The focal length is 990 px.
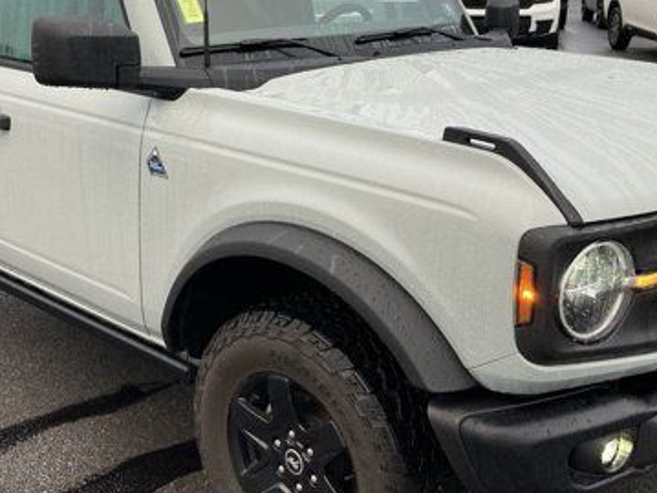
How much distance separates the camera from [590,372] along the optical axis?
2207mm

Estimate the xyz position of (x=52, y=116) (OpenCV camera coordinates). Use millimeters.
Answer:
(-905, -426, 3233)

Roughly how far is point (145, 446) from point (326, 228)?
157 cm

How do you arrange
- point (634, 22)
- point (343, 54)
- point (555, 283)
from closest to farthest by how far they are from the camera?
point (555, 283) < point (343, 54) < point (634, 22)

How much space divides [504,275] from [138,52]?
121 centimetres

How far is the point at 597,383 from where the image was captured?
2286mm

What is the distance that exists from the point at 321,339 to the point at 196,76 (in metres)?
0.87

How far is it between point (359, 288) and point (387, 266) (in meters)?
0.08

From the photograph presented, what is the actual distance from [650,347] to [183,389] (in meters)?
2.30

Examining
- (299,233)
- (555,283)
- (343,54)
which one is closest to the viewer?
(555,283)

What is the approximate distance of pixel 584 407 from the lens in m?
2.23

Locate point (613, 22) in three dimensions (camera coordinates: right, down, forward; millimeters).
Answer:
(4943, -3867, 17061)

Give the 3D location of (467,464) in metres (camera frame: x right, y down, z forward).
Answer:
(0.31, 0.48, 2.20)

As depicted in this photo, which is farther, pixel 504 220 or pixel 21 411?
pixel 21 411

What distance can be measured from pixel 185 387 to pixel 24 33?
1.56 meters

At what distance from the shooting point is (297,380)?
2535mm

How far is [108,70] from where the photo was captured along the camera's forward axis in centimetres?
263

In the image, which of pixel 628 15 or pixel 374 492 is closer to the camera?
pixel 374 492

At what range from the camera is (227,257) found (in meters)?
2.64

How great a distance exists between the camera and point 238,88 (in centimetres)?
281

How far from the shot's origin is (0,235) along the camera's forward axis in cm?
364

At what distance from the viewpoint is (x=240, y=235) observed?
2.60 meters

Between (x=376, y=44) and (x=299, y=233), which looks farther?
(x=376, y=44)
